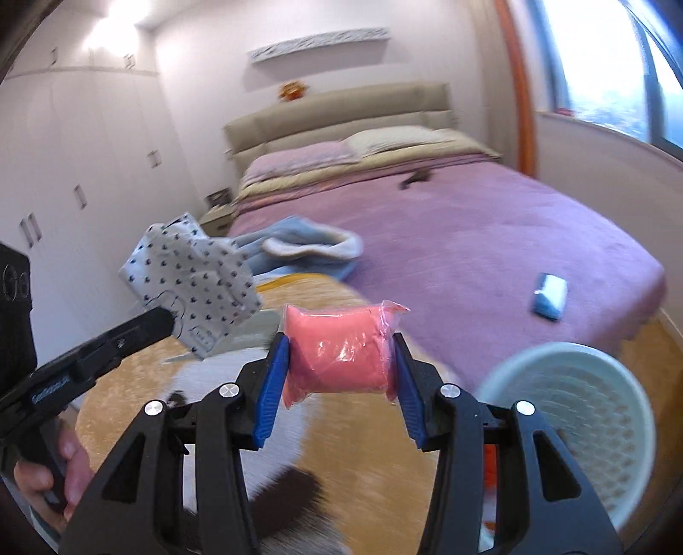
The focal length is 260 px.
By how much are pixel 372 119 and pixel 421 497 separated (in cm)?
215.5

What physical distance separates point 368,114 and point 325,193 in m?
0.928

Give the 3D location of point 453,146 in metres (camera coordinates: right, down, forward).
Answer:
(0.724, -0.847, 1.437)

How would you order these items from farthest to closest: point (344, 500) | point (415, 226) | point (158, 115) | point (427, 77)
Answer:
point (427, 77), point (158, 115), point (415, 226), point (344, 500)

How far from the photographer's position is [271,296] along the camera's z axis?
1.248 ft

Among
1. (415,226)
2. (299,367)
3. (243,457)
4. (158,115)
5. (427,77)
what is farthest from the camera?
(427,77)

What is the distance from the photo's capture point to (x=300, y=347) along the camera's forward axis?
107mm

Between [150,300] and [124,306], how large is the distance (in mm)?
1394

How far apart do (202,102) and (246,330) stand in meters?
2.290

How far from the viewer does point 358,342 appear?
3.98 inches

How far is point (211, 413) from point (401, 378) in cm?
6.9

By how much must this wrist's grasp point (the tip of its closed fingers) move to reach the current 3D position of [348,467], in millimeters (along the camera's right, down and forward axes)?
(6, 125, 52)

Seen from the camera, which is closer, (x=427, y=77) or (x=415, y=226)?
(x=415, y=226)

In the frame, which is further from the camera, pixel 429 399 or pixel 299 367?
pixel 299 367

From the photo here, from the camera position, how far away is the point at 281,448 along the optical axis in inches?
8.07

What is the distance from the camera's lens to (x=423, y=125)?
1804mm

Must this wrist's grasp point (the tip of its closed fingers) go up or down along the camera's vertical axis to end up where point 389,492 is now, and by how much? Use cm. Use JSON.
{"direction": "down", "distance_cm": 13.6}

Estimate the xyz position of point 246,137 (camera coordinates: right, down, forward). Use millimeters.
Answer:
(-728, -1082, 1739)

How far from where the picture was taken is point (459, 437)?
0.176 ft

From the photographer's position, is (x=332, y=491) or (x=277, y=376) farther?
(x=332, y=491)

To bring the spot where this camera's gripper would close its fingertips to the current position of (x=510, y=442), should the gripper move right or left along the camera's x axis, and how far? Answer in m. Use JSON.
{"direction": "right", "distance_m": 0.050}

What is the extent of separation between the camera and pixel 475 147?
4.680 feet

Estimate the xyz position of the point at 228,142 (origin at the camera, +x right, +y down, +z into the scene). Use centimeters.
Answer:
(-96.2, -115.3, 189.4)

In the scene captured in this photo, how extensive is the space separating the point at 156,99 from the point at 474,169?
248.3 cm

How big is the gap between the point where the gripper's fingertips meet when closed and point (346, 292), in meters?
0.233

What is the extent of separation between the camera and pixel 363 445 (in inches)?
7.69

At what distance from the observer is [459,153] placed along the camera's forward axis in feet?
4.700
